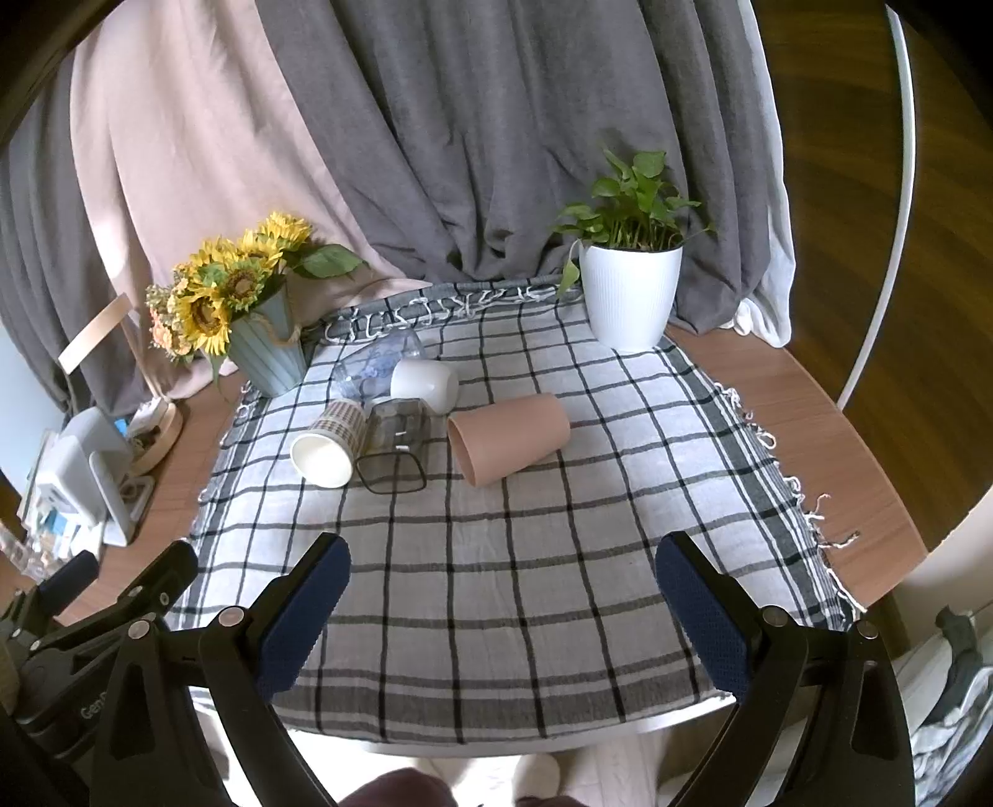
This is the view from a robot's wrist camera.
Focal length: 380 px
- To widen the gap between the white potted plant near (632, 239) and the white cup near (426, 379) by moving only the white cup near (426, 379), should it be shoved left or right in the image?
= left
- If you reflected this image in a mirror held along its bottom edge, would the reflection show the white cup near (426, 379) to the left or right of the white potted plant?
= left
